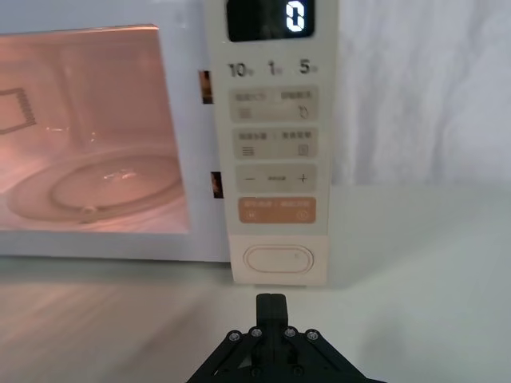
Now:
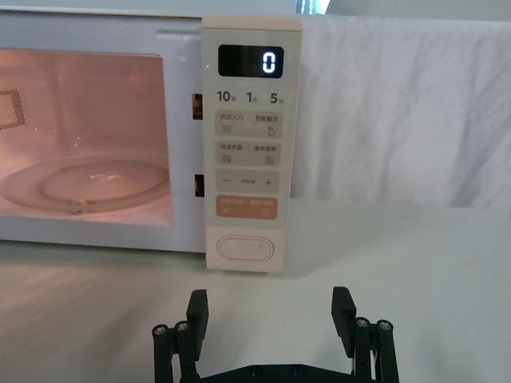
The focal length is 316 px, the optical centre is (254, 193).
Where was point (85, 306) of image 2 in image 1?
[97, 334]
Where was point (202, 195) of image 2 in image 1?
[222, 197]
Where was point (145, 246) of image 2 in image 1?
[162, 259]
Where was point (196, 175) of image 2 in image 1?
[213, 173]
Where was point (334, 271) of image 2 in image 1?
[389, 277]
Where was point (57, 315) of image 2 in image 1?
[66, 346]
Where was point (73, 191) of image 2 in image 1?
[85, 196]
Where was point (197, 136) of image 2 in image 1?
[209, 125]
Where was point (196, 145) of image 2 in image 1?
[209, 137]
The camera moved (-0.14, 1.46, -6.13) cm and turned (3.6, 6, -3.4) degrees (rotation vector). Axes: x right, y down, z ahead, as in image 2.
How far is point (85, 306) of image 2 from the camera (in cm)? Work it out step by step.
In image 1: (97, 334)
Lens distortion: small
Without the rotation = (97, 334) rotated by (-3.6, -6, 3.4) degrees = (38, 357)
Disparity in y = 357 − 306 = 51 px
Pixels from centre = 357 − 193 = 164 px
Depth = (focal length × move down − pixels from centre × move ahead) / disparity = (316 × 1.46 − 164 × (-6.13)) / 51 = (461.36 − (-1005.32)) / 51 = 1466.68 / 51 = 28.8 cm
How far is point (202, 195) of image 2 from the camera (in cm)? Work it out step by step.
In image 1: (222, 197)
Lens distortion: small
Without the rotation = (222, 197) rotated by (-3.6, -6, 3.4) degrees = (187, 214)
Disparity in y = 214 − 195 = 19 px
Pixels from centre = 214 − 193 = 21 px
Depth = (focal length × move down − pixels from centre × move ahead) / disparity = (316 × 1.46 − 21 × (-6.13)) / 19 = (461.36 − (-128.73)) / 19 = 590.09 / 19 = 31.1 cm
